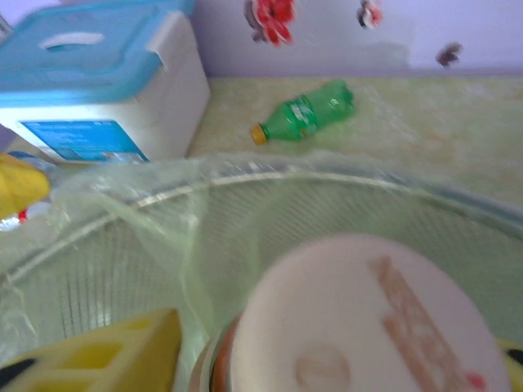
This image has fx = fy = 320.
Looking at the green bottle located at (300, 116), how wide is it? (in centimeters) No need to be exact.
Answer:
6
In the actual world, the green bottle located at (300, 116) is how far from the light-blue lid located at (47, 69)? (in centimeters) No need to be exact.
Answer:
35
